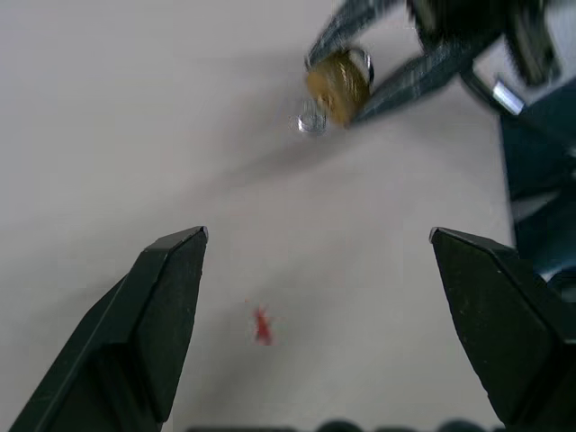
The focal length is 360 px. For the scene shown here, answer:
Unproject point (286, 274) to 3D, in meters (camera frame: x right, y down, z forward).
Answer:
(-0.001, 0.028, 0.177)

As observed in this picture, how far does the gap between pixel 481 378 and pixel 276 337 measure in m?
0.094

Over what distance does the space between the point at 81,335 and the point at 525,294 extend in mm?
81

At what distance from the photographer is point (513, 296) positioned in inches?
2.71

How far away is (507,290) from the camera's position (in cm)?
7.1

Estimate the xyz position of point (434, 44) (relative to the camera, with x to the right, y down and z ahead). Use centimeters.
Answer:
(6.2, -7.3, 14.9)

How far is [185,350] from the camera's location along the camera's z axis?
84 mm

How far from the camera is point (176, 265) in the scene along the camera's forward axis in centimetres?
7.9

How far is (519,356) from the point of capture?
0.217 feet

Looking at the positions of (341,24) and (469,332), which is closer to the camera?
(469,332)

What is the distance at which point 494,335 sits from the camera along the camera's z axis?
7.4cm

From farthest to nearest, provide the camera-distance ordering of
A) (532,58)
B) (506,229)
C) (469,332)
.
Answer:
(506,229), (532,58), (469,332)

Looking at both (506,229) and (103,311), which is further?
(506,229)

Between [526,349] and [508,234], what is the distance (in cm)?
25.9

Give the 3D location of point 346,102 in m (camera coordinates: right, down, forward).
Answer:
(0.025, -0.049, 0.152)

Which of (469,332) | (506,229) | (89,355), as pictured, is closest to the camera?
(89,355)

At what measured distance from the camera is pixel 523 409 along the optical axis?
2.62 inches

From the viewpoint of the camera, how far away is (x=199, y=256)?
3.87 inches

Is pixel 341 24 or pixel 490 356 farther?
pixel 341 24

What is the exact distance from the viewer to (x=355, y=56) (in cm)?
15.1

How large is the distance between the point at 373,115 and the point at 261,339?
107 mm
